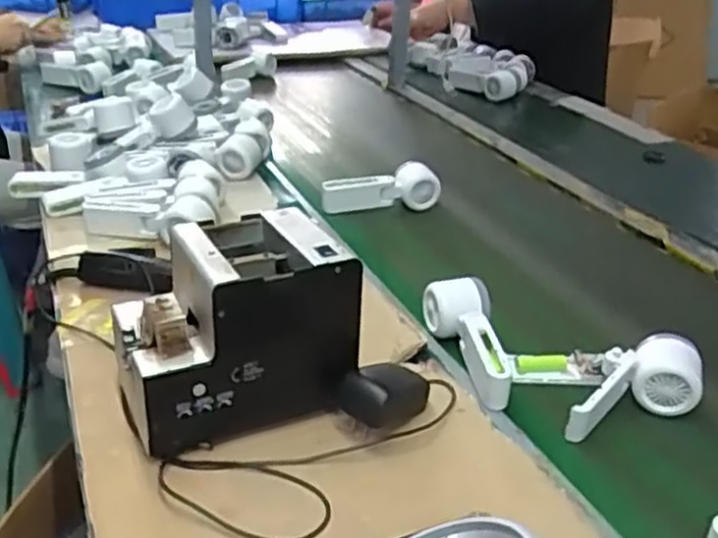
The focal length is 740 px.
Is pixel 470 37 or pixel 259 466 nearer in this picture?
pixel 259 466

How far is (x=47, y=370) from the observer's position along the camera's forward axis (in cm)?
226.6

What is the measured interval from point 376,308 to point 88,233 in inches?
19.06

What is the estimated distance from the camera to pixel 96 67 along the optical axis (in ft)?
7.046

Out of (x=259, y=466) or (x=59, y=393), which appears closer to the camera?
(x=259, y=466)

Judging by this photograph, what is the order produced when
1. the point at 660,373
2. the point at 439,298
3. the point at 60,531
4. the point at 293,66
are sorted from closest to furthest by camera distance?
1. the point at 660,373
2. the point at 439,298
3. the point at 60,531
4. the point at 293,66

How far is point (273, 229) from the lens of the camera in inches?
28.06

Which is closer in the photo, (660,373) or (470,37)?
(660,373)

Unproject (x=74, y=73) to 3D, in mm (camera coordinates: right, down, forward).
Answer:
(-810, -557, 2096)

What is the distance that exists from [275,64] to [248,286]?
2.011 metres

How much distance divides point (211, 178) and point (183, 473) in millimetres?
617

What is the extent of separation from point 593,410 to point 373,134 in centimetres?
142.6

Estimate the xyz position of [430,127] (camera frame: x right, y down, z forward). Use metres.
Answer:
(0.192, -0.380, 1.980)

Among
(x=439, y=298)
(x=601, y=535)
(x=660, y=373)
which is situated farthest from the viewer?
(x=439, y=298)

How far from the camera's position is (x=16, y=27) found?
7.463 ft

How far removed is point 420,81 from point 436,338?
5.436ft

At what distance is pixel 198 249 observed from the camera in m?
0.625

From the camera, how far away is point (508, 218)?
1.370m

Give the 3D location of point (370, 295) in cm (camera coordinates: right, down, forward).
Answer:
(1.4, 3.2, 86.6)

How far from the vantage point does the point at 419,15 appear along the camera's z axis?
254.1cm

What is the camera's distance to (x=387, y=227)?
3.836ft

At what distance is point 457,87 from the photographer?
82.83 inches

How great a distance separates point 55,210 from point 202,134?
14.29 inches
